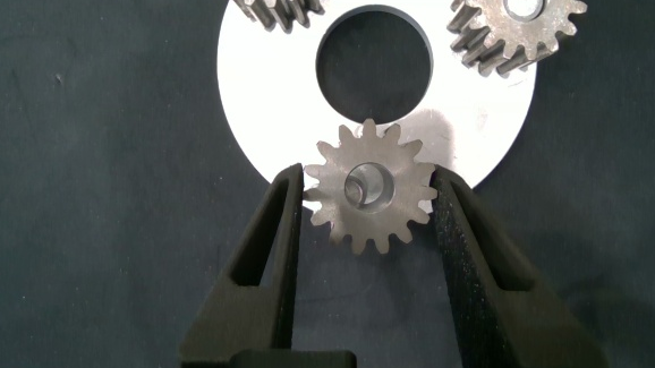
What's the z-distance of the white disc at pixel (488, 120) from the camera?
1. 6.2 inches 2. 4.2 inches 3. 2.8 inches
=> 1
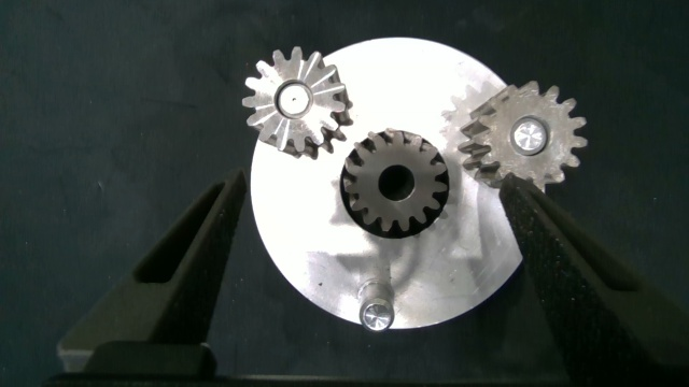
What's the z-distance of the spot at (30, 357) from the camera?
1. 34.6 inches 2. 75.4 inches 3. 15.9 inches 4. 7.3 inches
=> 4
